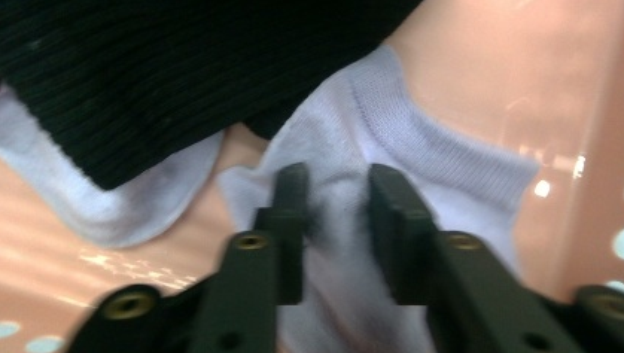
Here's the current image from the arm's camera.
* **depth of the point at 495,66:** 0.11 m
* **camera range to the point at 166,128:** 0.11 m
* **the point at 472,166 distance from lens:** 0.09 m
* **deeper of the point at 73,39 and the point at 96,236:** the point at 96,236
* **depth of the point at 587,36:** 0.11 m
